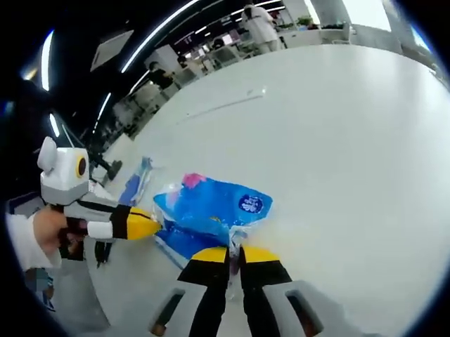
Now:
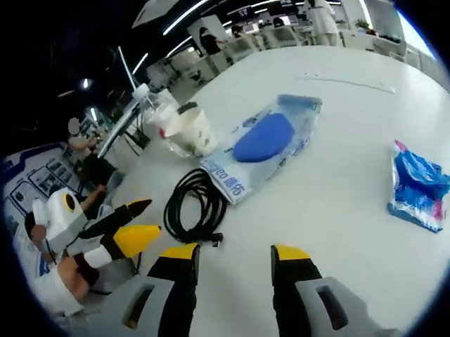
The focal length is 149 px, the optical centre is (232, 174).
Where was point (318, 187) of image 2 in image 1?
hidden
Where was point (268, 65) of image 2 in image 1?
[176, 107]
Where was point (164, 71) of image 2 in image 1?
[129, 108]
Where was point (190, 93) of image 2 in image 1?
hidden
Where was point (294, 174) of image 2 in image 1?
hidden
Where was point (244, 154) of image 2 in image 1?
hidden
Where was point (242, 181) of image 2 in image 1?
hidden
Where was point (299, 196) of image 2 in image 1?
hidden
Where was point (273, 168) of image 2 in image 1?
hidden
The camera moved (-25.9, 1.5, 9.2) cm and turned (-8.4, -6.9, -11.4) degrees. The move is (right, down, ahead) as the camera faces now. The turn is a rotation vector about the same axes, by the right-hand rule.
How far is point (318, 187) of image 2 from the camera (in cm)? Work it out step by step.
Match in image 1: hidden, so can't triangulate
Depth ≈ 15.5 cm
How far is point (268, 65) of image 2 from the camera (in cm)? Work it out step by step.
Match in image 1: (176, 107)
Lens distortion: too large to triangulate
Depth ≈ 47.8 cm
